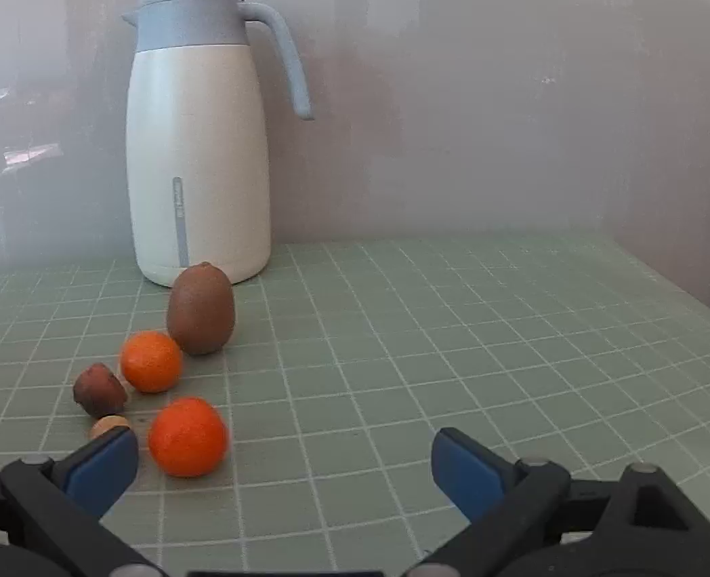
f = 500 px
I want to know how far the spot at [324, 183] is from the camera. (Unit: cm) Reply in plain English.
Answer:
Around 54.0 centimetres.
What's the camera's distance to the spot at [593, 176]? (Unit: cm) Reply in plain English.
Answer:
Approximately 62.6 centimetres.
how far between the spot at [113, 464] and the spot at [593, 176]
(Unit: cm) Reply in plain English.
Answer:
About 67.9 centimetres apart.
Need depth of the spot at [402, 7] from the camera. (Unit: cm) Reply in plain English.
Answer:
Approximately 48.9 centimetres.
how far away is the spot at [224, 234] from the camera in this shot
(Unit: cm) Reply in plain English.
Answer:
It's about 41.0 centimetres away.
